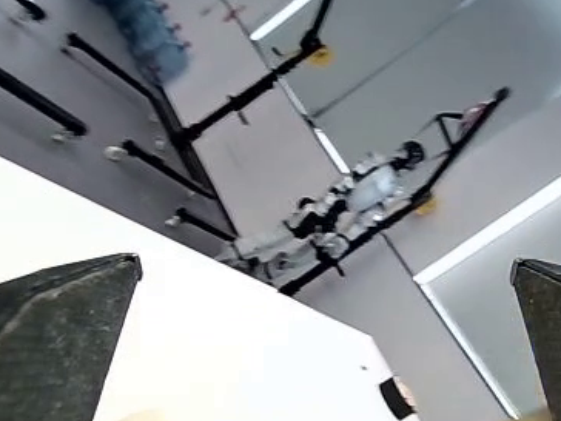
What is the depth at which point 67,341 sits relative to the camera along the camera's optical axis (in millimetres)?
81

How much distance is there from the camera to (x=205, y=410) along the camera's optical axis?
1.530ft

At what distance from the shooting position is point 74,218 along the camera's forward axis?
488 mm

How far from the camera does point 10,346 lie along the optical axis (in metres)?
0.068

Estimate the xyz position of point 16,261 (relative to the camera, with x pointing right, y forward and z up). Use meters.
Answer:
(-0.201, 0.388, -0.040)

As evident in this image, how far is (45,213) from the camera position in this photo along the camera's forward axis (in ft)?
1.492

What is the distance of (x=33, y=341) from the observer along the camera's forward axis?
73mm

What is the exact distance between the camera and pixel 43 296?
0.245 feet

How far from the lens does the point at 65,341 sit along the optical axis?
8.0 centimetres

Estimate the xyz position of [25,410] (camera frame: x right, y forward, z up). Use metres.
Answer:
(-0.036, 0.071, -0.029)

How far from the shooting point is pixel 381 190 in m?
2.183
